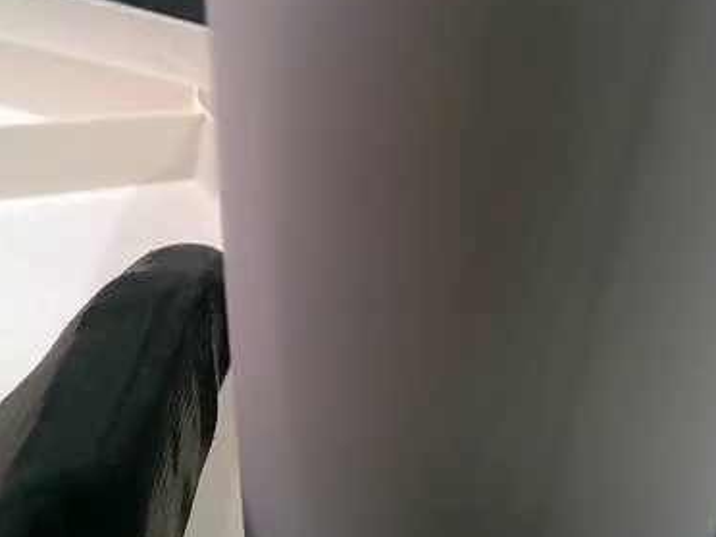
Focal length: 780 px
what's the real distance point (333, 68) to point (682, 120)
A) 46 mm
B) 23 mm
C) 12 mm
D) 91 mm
B)
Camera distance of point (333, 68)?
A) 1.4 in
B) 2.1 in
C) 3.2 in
B)
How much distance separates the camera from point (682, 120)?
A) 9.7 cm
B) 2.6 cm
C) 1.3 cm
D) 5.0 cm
D)
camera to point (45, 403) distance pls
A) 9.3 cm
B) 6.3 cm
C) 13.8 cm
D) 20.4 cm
B)
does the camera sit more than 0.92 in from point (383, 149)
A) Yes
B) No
A)
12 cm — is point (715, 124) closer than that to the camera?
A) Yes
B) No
A)
